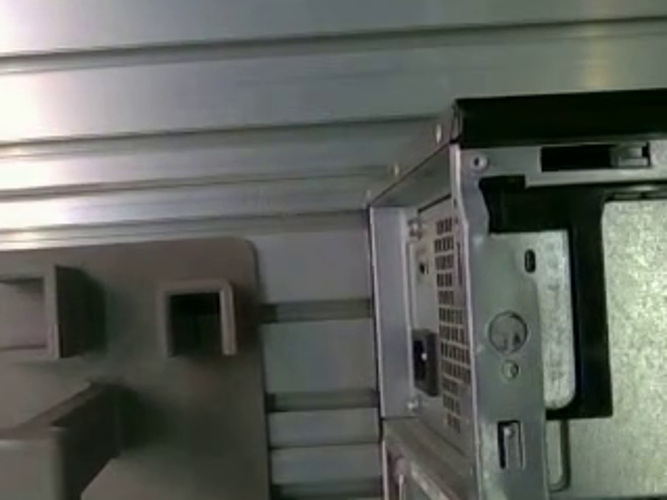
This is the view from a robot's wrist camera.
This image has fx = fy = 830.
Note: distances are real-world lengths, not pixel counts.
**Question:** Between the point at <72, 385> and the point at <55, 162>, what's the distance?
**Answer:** 0.101 m

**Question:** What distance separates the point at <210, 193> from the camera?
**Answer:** 0.370 m

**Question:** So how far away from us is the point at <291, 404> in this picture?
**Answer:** 0.369 m

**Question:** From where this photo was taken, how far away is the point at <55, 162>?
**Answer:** 0.365 m

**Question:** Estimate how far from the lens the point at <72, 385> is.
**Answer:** 0.353 m

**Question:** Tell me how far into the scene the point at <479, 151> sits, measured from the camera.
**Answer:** 0.209 m

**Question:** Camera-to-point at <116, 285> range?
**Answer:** 0.358 m

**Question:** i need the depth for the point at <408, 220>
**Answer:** 0.349 m

